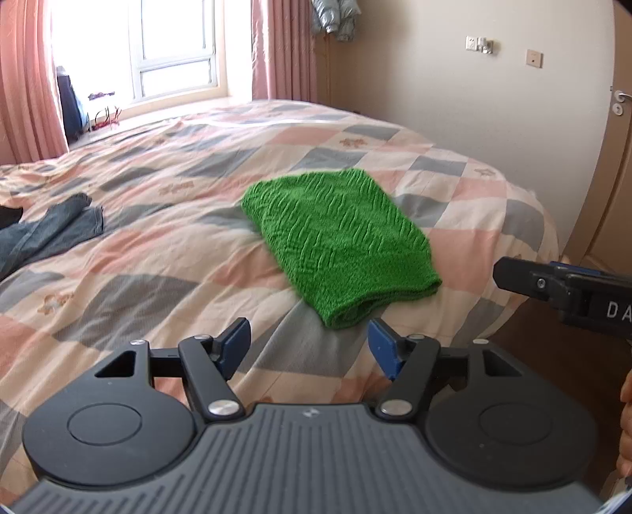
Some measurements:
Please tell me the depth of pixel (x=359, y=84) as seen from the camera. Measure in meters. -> ~2.065 meters.
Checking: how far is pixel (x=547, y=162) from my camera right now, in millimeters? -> ~1125 millimeters.
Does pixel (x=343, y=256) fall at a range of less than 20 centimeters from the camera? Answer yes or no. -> No.
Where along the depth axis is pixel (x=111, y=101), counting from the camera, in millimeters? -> ~1778 millimeters.
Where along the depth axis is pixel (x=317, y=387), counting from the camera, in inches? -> ~10.2 inches.
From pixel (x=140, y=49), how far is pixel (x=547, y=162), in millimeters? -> ~3195 millimeters.
